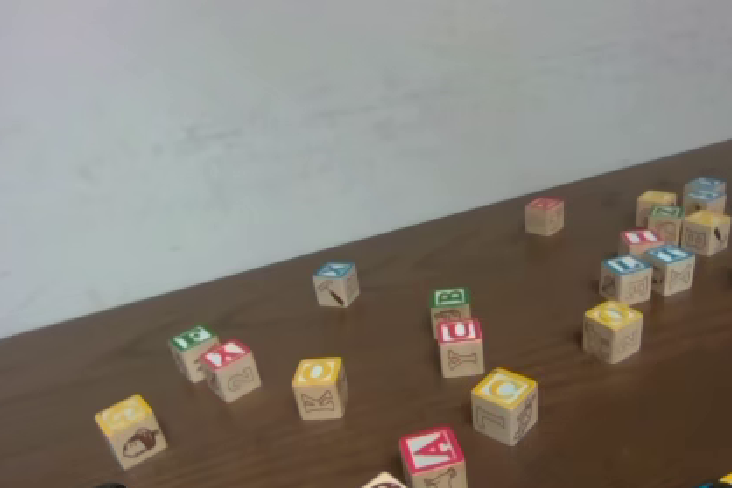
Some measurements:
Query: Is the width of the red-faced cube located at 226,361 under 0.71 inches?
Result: no
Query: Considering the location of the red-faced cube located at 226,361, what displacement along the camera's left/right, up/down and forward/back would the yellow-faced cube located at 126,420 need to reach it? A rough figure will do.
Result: 2 inches right / 1 inch up / 2 inches forward
